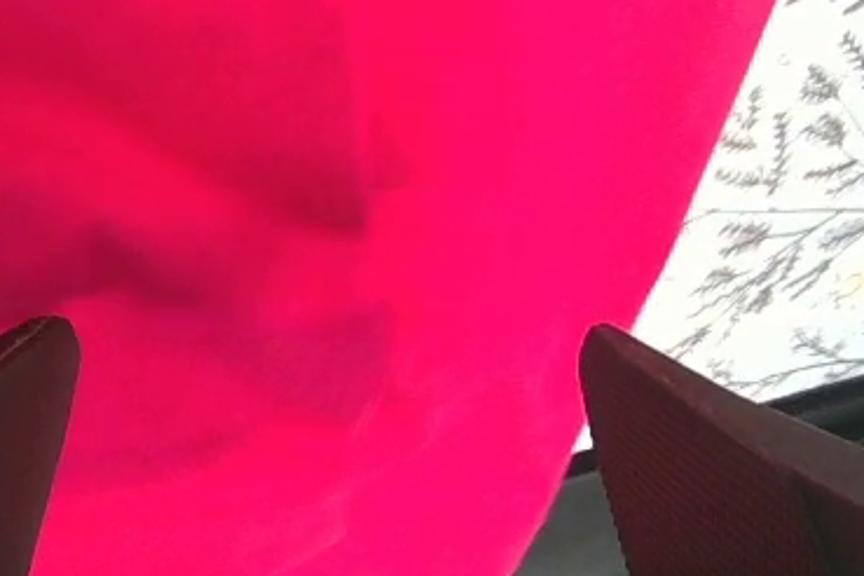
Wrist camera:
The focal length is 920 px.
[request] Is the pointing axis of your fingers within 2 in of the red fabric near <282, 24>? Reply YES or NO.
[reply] YES
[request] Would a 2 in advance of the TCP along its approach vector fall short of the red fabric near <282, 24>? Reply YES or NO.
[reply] NO
